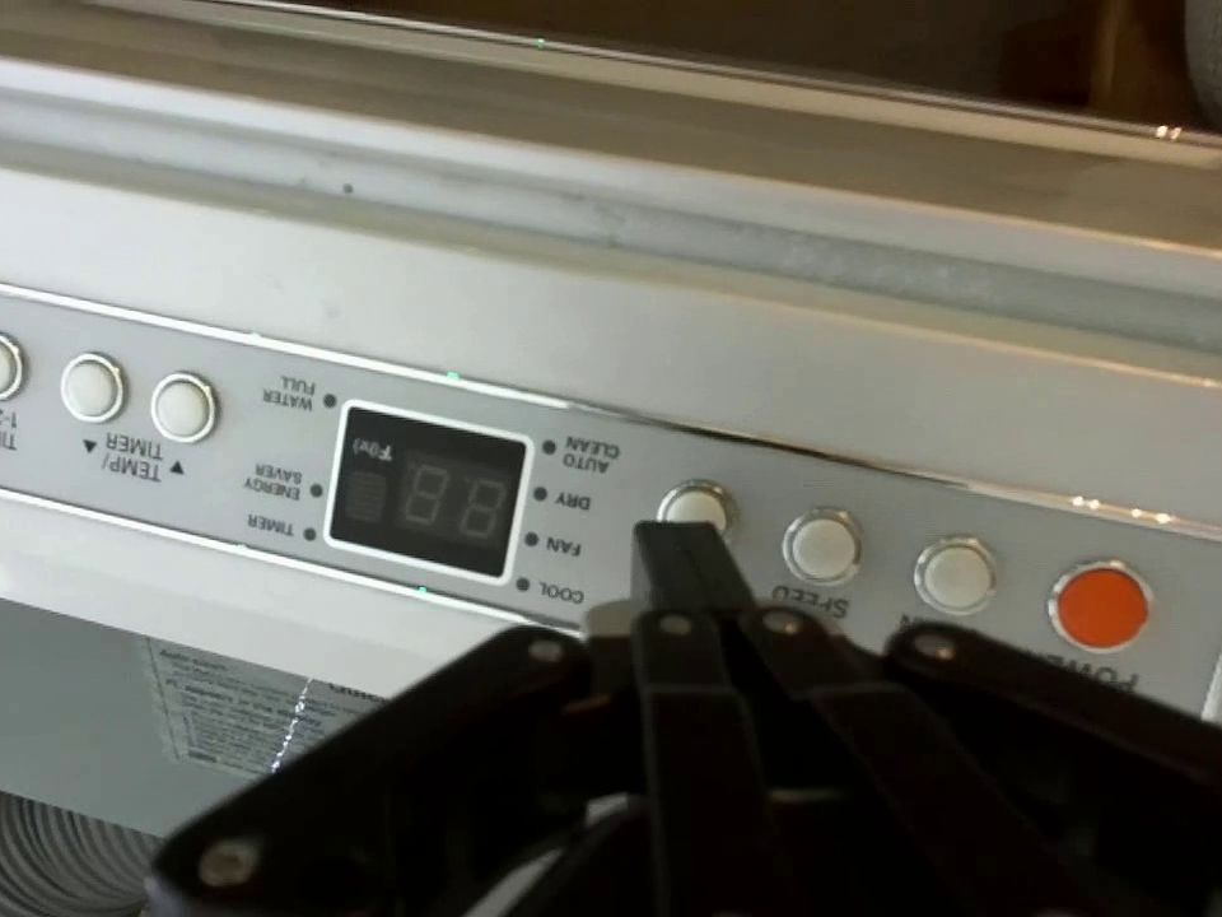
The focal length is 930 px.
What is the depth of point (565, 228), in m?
0.204
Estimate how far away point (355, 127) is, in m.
0.203
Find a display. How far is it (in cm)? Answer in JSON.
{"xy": [429, 492], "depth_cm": 20.2}
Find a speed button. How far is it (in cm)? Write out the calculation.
Pixel: (821, 547)
Edges: (782, 547), (862, 547)
Size in the image = 862 - 782 = 80 px
Physical size ~ 1.6 cm
Depth = focal length * physical size / size in the image = 930 * 1.6 / 80 = 18.6 cm
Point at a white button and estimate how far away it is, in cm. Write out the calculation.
Pixel: (957, 575)
Edges: (914, 575), (996, 575)
Size in the image = 996 - 914 = 82 px
Physical size ~ 1.5 cm
Depth = focal length * physical size / size in the image = 930 * 1.5 / 82 = 17.0 cm
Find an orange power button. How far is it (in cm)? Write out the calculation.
Pixel: (1100, 608)
Edges: (1070, 576), (1132, 639)
Size in the image = sqrt((1132 - 1070)**2 + (639 - 576)**2) = 88 px
Physical size ~ 1.7 cm
Depth = focal length * physical size / size in the image = 930 * 1.7 / 88 = 18.0 cm
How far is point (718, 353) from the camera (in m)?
0.188
